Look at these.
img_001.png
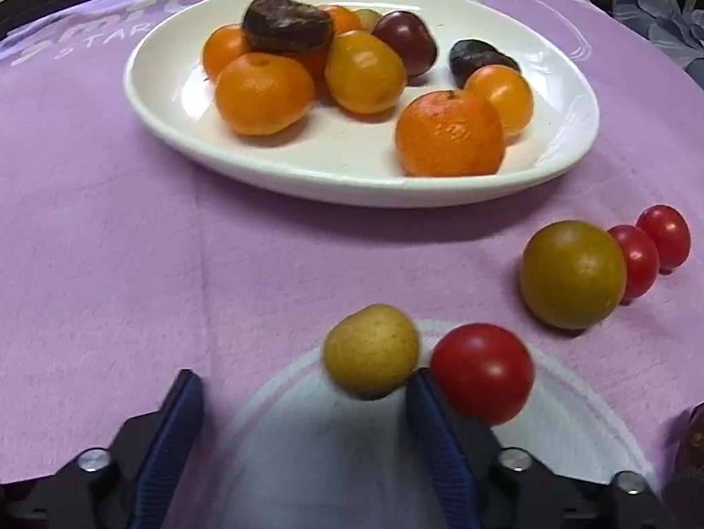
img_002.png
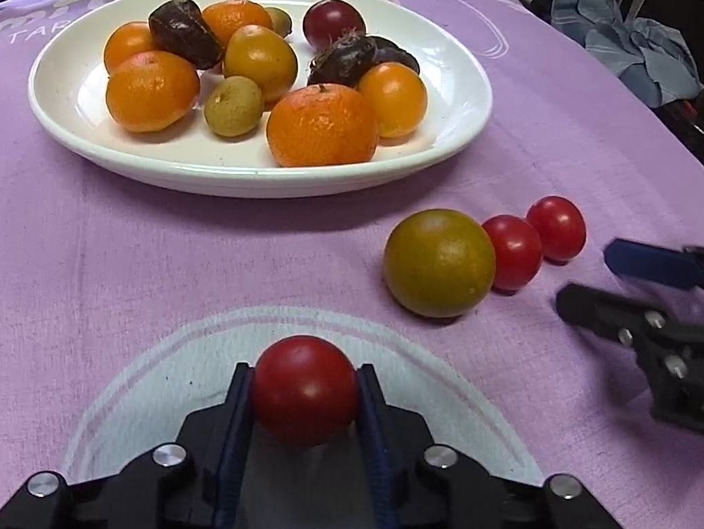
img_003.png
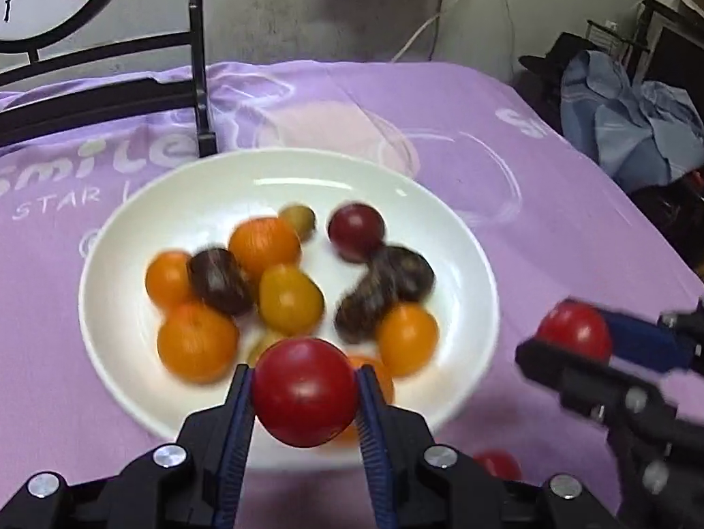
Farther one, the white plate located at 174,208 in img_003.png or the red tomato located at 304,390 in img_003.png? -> the white plate
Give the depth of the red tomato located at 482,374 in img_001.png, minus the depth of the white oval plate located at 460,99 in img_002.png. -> -0.106 m
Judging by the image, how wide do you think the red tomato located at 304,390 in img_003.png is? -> 0.027 m
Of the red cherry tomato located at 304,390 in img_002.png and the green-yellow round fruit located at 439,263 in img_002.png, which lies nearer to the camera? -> the red cherry tomato
